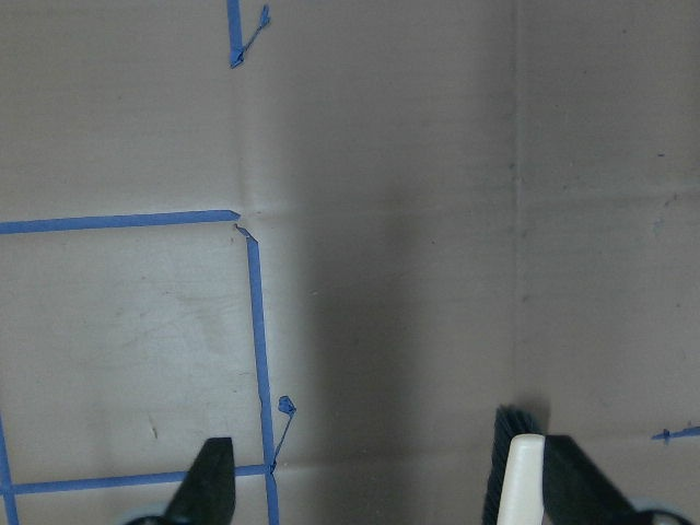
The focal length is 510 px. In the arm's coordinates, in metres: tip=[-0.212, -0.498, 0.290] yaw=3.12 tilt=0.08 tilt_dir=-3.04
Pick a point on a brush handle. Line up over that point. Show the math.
Brush handle: pixel (521, 508)
Where the gripper would land: (343, 294)
Offset right in the image ≈ 0.147 m
Offset up in the image ≈ -0.187 m
Image right, in the arm's axes = (cos(yaw), sin(yaw)) = (cos(3.12), sin(3.12)) = (-1.000, 0.022)
Image up, in the arm's axes = (-sin(yaw), cos(yaw)) = (-0.022, -1.000)
Move = offset right × image right + offset up × image up = 0.147 × (-1.000, 0.022) + (-0.187) × (-0.022, -1.000) = (-0.143, 0.190) m
New position = tip + move = (-0.212, -0.498) + (-0.143, 0.190) = (-0.355, -0.308) m
Distance to move = √((-0.143)² + 0.190²) = 0.238 m
Lined up to begin with (within 0.02 m)? 0.238 ≥ 0.02, so no
